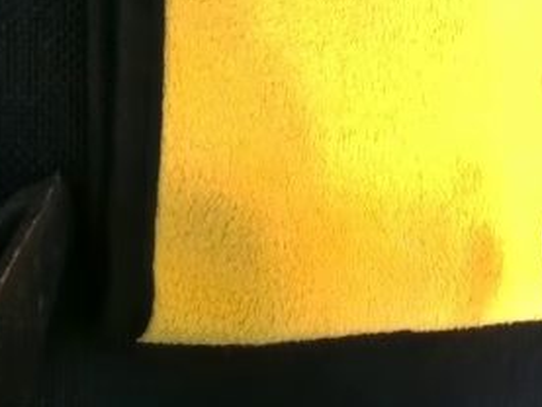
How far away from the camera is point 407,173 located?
5.77 inches

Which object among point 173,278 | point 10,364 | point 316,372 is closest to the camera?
point 10,364

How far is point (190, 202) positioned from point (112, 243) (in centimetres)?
1.8

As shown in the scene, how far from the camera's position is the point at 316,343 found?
15.0 centimetres

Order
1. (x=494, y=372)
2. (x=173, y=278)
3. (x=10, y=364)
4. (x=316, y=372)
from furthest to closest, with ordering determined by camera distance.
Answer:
(x=494, y=372) > (x=316, y=372) > (x=173, y=278) > (x=10, y=364)

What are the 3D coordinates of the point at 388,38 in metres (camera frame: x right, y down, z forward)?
(0.026, -0.036, 0.144)

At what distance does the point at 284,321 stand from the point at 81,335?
0.141 feet

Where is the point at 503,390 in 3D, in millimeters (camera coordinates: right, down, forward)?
(65, 53, 178)

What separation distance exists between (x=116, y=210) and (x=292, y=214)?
0.123 feet

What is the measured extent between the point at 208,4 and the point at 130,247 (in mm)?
50

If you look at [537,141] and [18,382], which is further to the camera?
[537,141]

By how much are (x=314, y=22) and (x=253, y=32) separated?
0.047 feet

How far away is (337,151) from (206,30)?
1.49 inches

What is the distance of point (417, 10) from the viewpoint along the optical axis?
0.147m

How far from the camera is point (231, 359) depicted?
0.461 ft

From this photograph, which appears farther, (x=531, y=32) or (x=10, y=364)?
(x=531, y=32)

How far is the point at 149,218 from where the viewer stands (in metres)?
0.124

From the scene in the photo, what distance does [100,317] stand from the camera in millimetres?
126

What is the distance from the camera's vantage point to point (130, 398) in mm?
131

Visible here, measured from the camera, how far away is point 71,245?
122 millimetres

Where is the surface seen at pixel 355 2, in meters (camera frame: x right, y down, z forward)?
(0.018, -0.043, 0.140)

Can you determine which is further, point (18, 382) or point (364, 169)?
point (364, 169)

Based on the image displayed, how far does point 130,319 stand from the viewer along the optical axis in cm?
12.5
